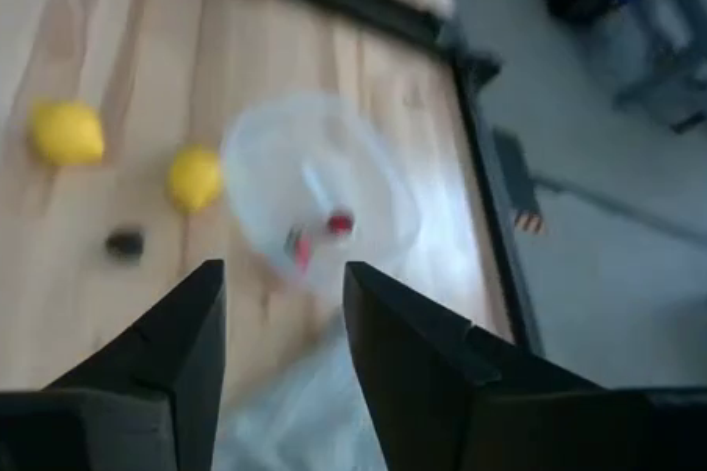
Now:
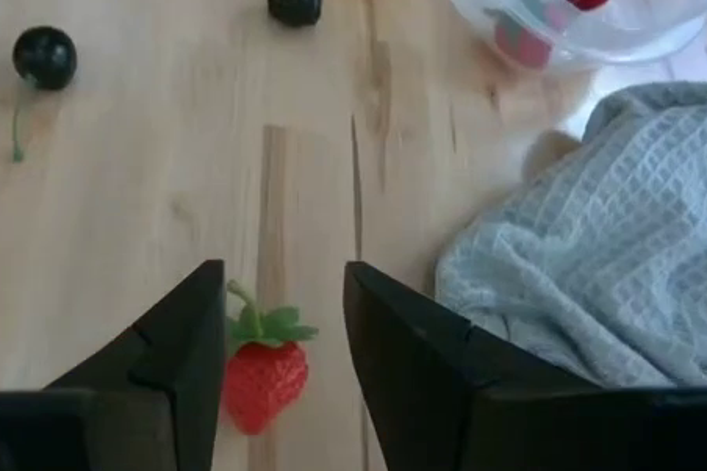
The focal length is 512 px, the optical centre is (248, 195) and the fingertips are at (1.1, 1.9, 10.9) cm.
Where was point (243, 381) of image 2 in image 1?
out of view
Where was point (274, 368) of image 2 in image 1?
out of view
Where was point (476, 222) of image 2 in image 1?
[231, 409]
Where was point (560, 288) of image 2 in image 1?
[278, 456]
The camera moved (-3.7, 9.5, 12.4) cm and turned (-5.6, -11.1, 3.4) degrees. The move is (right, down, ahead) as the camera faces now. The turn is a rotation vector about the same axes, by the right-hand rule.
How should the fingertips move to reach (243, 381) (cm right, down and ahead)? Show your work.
Match in image 1: out of view, so can't triangulate
Depth by eye: about 16.4 cm
Right of the camera = (x - centre x) * depth / focal length = (243 - 248) * 16.4 / 512 = -0.2 cm
Down from the camera = (y - centre y) * depth / focal length = (381 - 195) * 16.4 / 512 = 6.0 cm
Offset = (right, down, depth) - fingertips = (-0.2, 6.0, 16.4) - (1.1, 1.9, 10.9) = (-1.3, 4.1, 5.5) cm
Is that point where the fingertips would close? no
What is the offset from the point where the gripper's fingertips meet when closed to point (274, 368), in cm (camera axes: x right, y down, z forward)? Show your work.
Match in image 1: out of view, so can't triangulate
Depth by eye: about 16.4 cm
Right of the camera = (x - centre x) * depth / focal length = (274 - 248) * 16.4 / 512 = 0.8 cm
Down from the camera = (y - centre y) * depth / focal length = (368 - 195) * 16.4 / 512 = 5.5 cm
Offset = (right, down, depth) - fingertips = (0.8, 5.5, 16.4) - (1.1, 1.9, 10.9) = (-0.3, 3.6, 5.5) cm
Is that point where the fingertips would close? no
